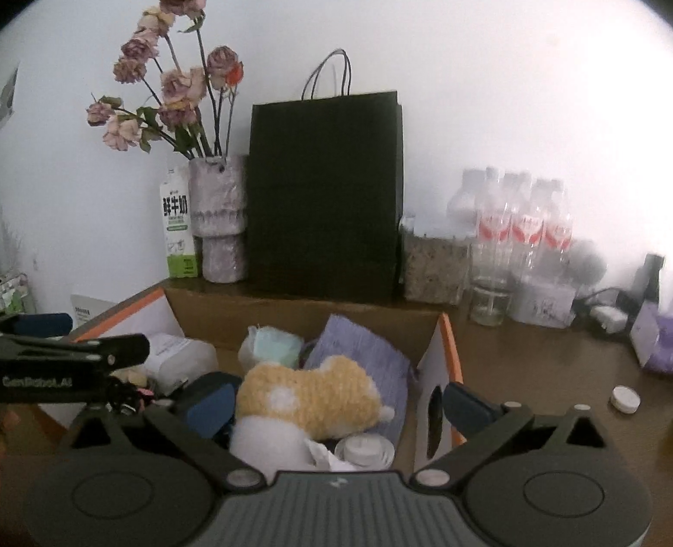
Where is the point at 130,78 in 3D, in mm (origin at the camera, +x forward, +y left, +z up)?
(433, 386, 383)

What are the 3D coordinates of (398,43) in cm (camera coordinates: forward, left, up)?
(47.6, -11.1, 43.2)

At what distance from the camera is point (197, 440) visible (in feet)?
0.206

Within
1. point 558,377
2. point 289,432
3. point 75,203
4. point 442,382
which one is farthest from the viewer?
point 75,203

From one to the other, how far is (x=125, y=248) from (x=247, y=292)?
1.791ft

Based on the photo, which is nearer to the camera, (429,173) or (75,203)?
(429,173)

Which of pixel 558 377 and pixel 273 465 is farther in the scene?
pixel 558 377

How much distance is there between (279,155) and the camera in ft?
1.628

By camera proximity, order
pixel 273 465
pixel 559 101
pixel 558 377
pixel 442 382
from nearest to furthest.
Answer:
pixel 273 465 → pixel 442 382 → pixel 558 377 → pixel 559 101

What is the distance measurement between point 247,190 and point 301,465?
46.4 centimetres

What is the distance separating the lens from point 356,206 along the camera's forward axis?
47.7 cm

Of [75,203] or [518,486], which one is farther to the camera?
[75,203]

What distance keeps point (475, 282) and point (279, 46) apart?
22.94 inches

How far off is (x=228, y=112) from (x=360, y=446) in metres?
0.621

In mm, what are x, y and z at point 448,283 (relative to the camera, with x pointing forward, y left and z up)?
(480, -173, -13)

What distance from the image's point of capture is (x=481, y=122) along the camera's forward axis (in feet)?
1.591

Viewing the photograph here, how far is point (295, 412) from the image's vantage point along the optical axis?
7.41 inches

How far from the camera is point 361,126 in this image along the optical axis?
44.3 cm

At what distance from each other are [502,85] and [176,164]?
0.716 meters

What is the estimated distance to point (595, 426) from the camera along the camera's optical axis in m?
0.057

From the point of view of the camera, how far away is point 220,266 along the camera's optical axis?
59.2 cm

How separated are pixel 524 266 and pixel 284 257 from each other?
40.5cm

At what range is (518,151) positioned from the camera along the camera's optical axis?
0.478 metres
